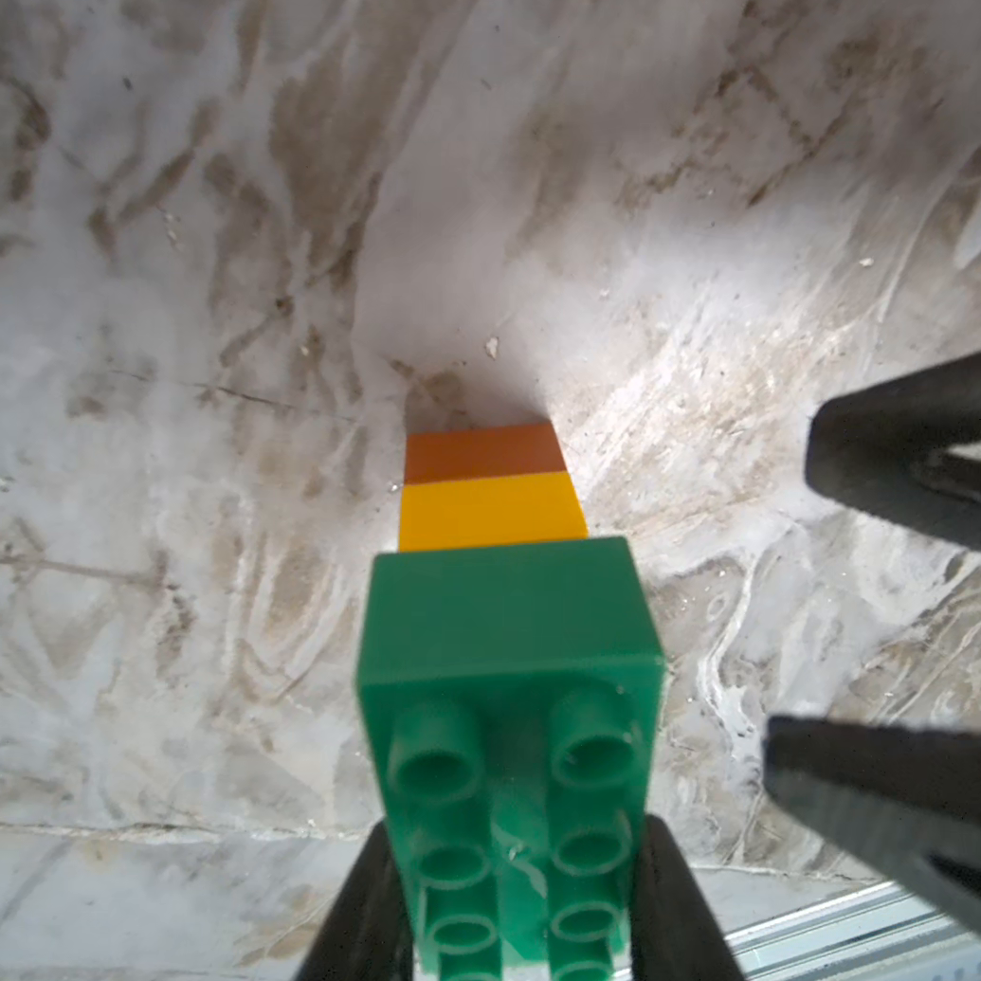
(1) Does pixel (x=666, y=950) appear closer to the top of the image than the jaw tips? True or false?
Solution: False.
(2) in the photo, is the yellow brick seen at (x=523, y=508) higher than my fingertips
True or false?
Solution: True.
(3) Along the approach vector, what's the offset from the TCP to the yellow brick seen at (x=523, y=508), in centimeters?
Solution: Looks like 3.6 cm.
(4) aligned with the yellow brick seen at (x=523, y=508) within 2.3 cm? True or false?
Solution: false
